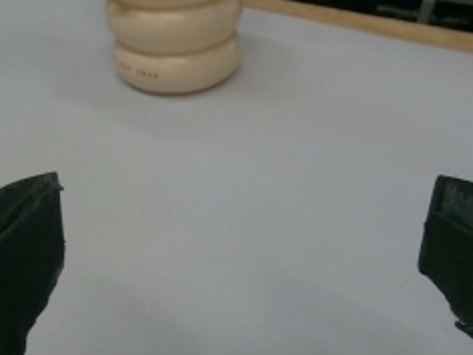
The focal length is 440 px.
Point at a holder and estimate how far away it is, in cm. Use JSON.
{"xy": [175, 11], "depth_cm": 28.9}
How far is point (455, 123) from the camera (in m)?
0.287
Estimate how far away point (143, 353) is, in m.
0.175
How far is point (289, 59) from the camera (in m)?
0.369
